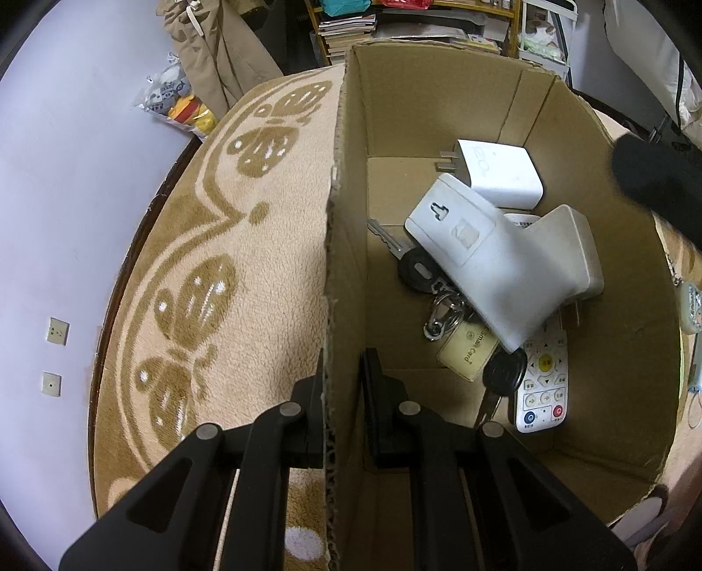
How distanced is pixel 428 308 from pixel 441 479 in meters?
0.123

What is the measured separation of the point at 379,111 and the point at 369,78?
0.030 m

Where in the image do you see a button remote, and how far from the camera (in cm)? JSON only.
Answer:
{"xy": [542, 382], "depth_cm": 12.7}

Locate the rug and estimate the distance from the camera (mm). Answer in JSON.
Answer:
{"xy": [246, 281], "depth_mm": 209}

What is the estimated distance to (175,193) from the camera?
0.295 m

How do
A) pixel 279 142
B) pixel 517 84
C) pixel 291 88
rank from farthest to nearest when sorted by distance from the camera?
1. pixel 291 88
2. pixel 279 142
3. pixel 517 84

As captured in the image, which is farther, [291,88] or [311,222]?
[291,88]

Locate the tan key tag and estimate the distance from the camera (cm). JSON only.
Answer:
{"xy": [468, 355], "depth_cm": 15.0}

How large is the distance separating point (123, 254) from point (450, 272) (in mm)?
1119

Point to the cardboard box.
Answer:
(346, 245)

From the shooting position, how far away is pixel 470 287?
0.449ft

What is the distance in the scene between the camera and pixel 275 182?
9.50 inches

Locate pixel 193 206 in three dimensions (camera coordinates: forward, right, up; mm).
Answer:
(268, -178, 93)

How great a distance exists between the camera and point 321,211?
216 mm

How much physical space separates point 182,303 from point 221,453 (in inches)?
8.10

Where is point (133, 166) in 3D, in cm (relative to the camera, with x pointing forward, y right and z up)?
(69.7, -79.5, 44.7)

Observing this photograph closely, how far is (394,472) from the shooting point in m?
0.136

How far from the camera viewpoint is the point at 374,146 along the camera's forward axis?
19.4cm

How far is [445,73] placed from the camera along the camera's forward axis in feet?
0.400

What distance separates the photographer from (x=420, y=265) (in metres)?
0.167
